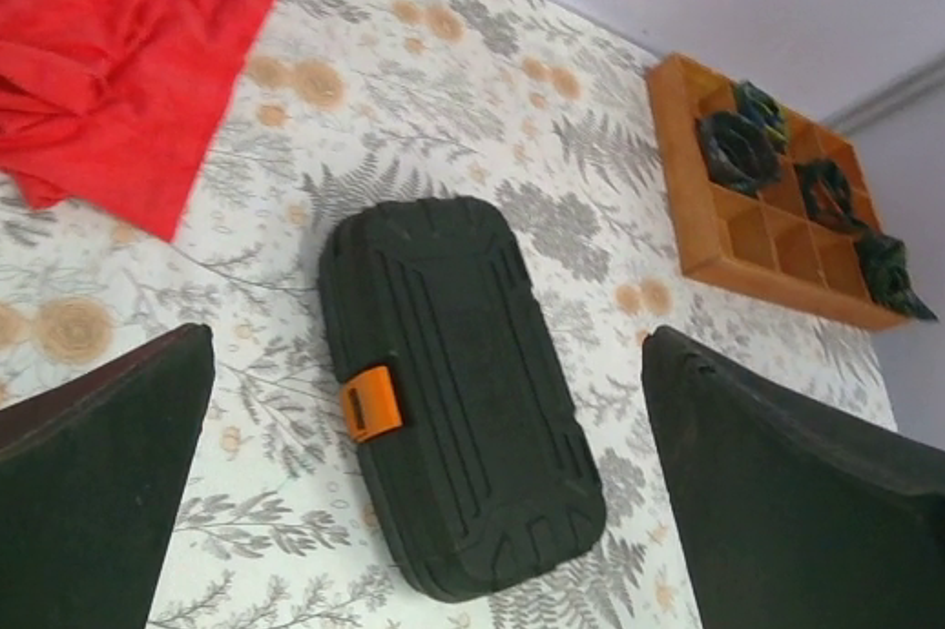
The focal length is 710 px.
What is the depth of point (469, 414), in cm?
42.2
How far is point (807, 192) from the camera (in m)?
0.80
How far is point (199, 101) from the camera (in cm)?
47.5
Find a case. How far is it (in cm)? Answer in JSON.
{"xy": [466, 389], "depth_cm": 43.0}
